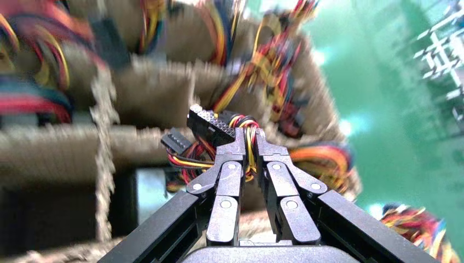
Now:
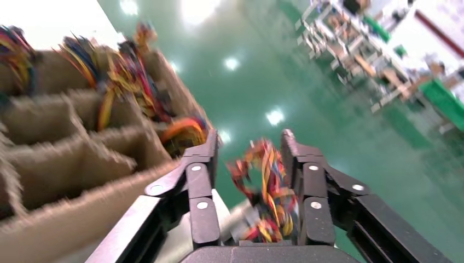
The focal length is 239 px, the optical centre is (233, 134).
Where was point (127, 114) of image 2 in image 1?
[246, 109]
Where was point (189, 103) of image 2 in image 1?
[329, 122]
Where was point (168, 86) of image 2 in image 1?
[305, 88]
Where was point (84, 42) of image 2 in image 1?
[229, 2]
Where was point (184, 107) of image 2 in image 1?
[321, 124]
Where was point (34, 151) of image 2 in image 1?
[138, 136]
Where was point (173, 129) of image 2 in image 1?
[304, 151]
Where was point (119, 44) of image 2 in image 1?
[263, 14]
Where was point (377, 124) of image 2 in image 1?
out of view
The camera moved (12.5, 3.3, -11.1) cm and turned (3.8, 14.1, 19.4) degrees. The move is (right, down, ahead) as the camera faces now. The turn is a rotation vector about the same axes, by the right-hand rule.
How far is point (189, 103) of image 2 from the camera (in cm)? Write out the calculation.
In image 1: (329, 122)
Lens distortion: small
With the camera's turn undone = (329, 122) rotated by (-3.8, -14.1, -19.4) degrees = (260, 118)
Disparity in x = 260 - 189 = 71 px
Pixels from centre = 260 - 233 = 27 px
Depth = (focal length · move right - pixels from centre · move ahead) / disparity = (239 · 12.5 - 27 · (-11.1)) / 71 = (2987.5 - (-299.7)) / 71 = 3287.2 / 71 = 46.3 cm
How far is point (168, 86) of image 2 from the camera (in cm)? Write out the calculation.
In image 1: (305, 88)
Lens distortion: small
With the camera's turn undone = (305, 88) rotated by (-3.8, -14.1, -19.4) degrees = (229, 95)
Disparity in x = 229 - 168 = 61 px
Pixels from centre = 229 - 233 = -4 px
Depth = (focal length · move right - pixels from centre · move ahead) / disparity = (239 · 12.5 - (-4) · (-11.1)) / 61 = (2987.5 - 44.4) / 61 = 2943.1 / 61 = 48.2 cm
